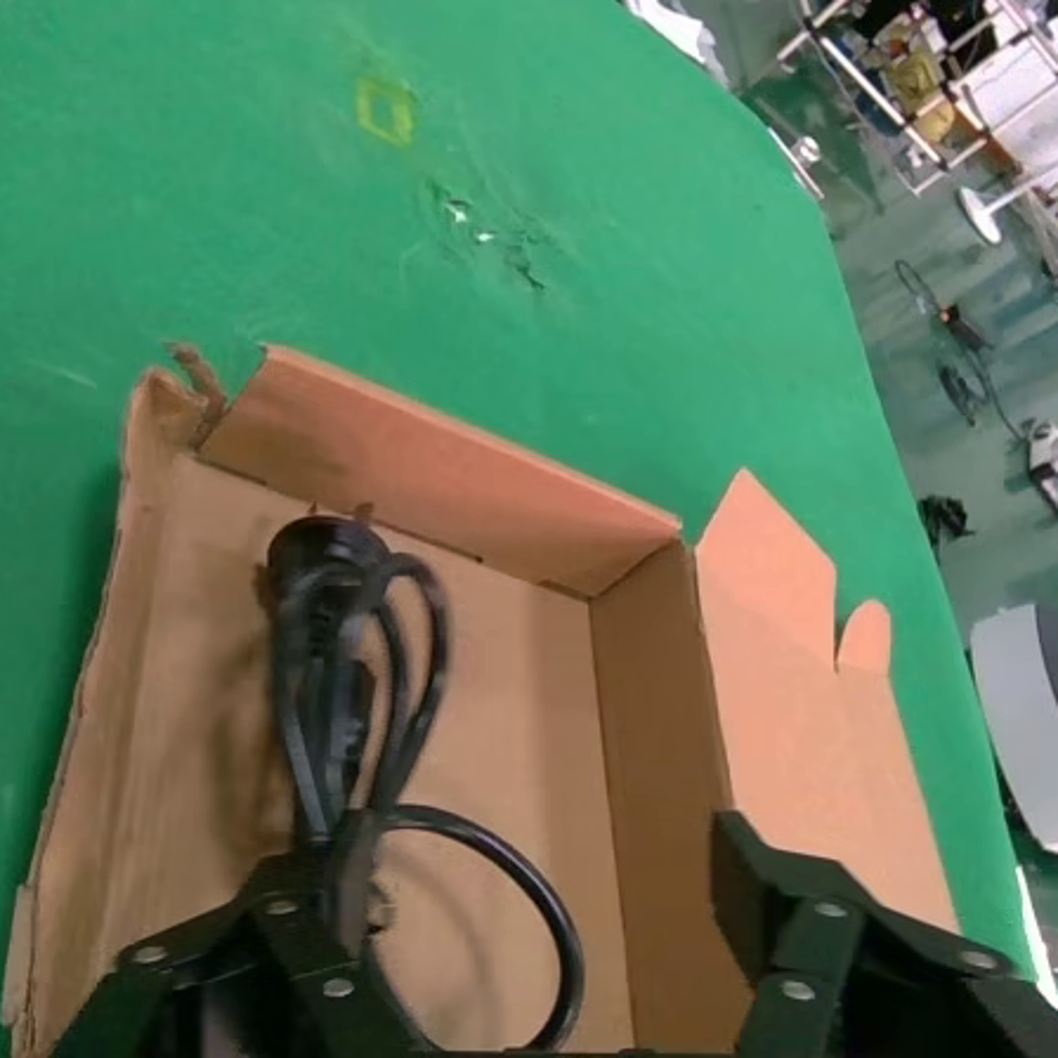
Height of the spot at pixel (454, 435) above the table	5.4 cm.
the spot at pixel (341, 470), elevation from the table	2.2 cm.
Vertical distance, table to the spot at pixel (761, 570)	3.9 cm.
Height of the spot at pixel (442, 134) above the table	0.0 cm.
